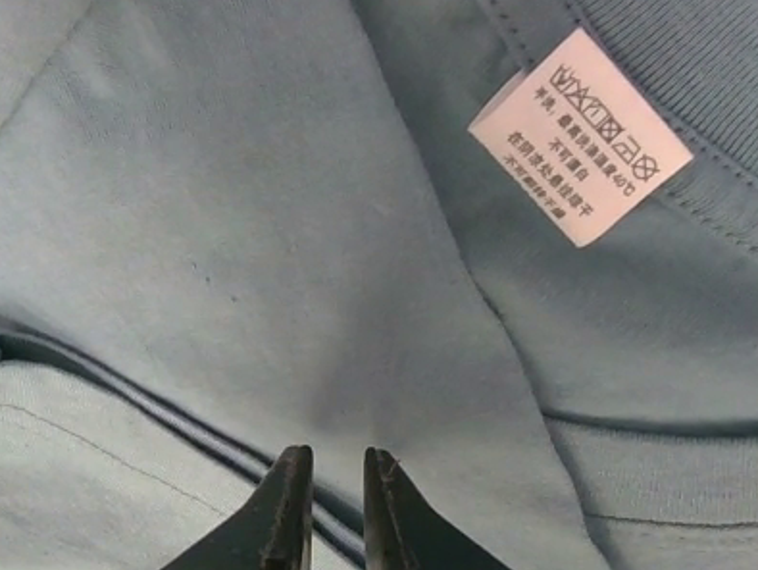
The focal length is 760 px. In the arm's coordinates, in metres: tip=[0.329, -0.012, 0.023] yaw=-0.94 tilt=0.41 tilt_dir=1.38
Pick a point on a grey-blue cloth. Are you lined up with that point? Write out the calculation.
Grey-blue cloth: at (151, 133)
Going straight down, the gripper lands at: (353, 427)
Error right in the picture ≈ -0.037 m
Error up in the picture ≈ 0.059 m
Picture right, in the arm's axes = (cos(yaw), sin(yaw)) = (cos(-0.94), sin(-0.94)) = (0.590, -0.808)
Picture up, in the arm's axes = (-sin(yaw), cos(yaw)) = (0.808, 0.590)
Move = error right * picture right + error up * picture up = -0.037 * (0.590, -0.808) + 0.059 * (0.808, 0.590) = (0.026, 0.065) m
Goal = tip + move = (0.329, -0.012) + (0.026, 0.065) = (0.355, 0.053) m
Length of the move = sqrt(0.026^2 + 0.065^2) = 0.070 m
Lined up (within 0.02 m)? 0.070 >= 0.02, so no
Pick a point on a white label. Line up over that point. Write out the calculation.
White label: at (570, 128)
Going straight down, the gripper lands at: (353, 427)
Error right in the picture ≈ 0.035 m
Error up in the picture ≈ 0.068 m
Picture right, in the arm's axes = (cos(yaw), sin(yaw)) = (cos(-0.94), sin(-0.94)) = (0.590, -0.808)
Picture up, in the arm's axes = (-sin(yaw), cos(yaw)) = (0.808, 0.590)
Move = error right * picture right + error up * picture up = 0.035 * (0.590, -0.808) + 0.068 * (0.808, 0.590) = (0.076, 0.012) m
Goal = tip + move = (0.329, -0.012) + (0.076, 0.012) = (0.405, 0.000) m
Length of the move = sqrt(0.076^2 + 0.012^2) = 0.077 m
Lined up before moving (within 0.02 m)? 0.077 >= 0.02, so no
